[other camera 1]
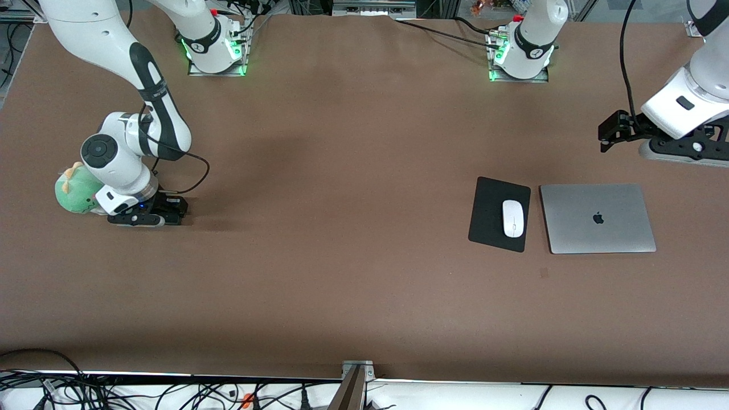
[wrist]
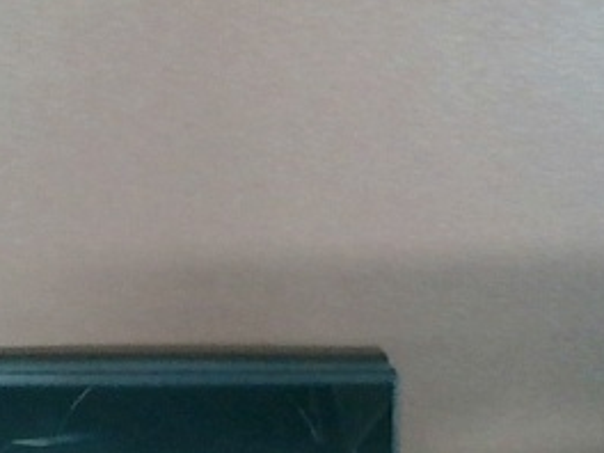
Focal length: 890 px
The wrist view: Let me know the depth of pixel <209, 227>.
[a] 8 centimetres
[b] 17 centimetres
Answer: b
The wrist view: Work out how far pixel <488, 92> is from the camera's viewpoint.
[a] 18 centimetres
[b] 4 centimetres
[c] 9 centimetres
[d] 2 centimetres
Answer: a
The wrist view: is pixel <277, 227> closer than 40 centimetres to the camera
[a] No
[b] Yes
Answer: b
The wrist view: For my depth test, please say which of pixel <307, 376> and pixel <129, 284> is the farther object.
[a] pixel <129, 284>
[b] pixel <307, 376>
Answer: a
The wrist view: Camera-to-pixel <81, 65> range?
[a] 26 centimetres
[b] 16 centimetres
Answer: b
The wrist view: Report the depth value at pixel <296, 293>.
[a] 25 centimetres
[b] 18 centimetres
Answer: b
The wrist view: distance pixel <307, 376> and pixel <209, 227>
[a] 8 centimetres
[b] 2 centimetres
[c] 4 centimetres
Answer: c
